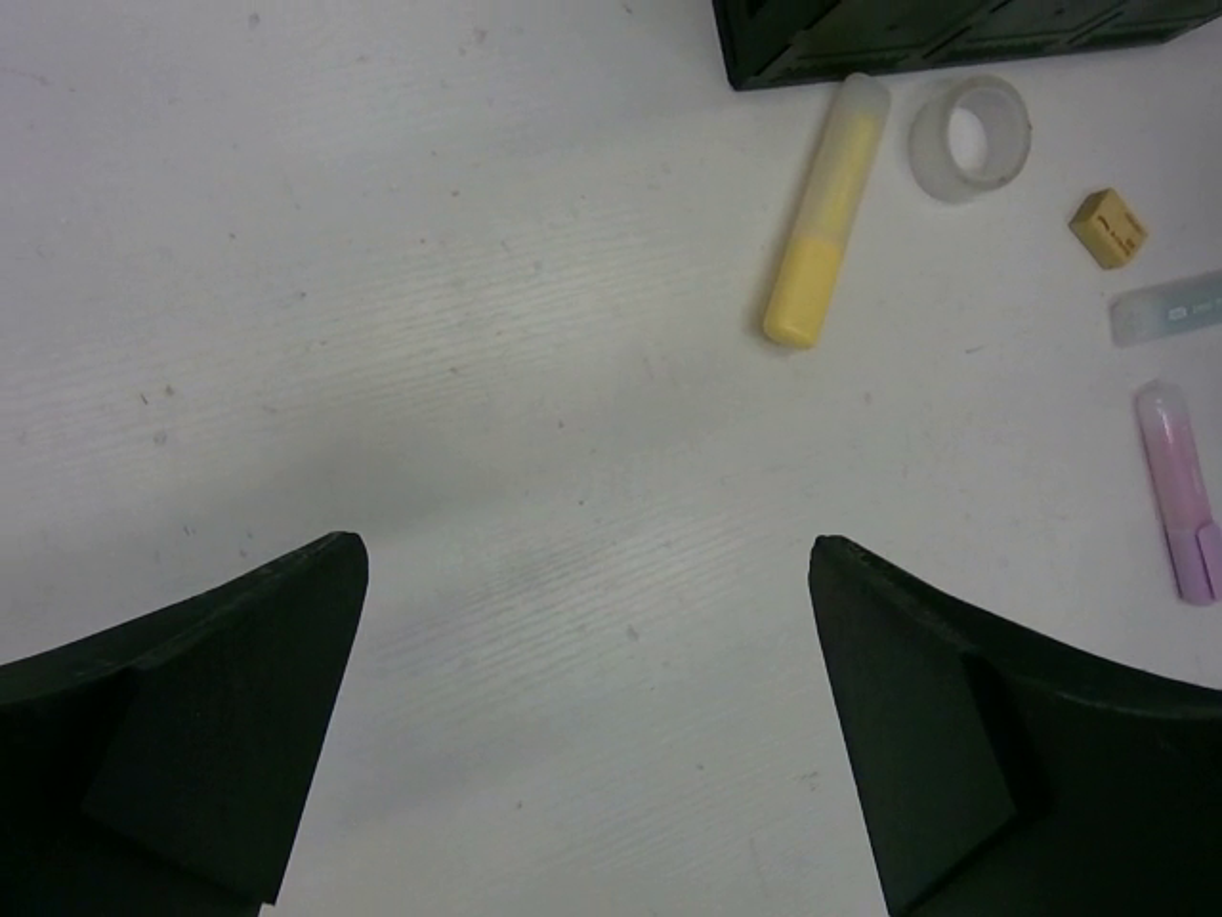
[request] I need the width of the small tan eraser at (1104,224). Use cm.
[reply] 3.5
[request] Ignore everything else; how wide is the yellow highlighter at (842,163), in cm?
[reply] 2.2
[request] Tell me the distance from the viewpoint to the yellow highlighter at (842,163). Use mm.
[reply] 300
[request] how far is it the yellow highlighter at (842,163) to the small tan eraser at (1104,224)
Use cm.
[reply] 14.8
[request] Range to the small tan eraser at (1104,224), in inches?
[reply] 13.7
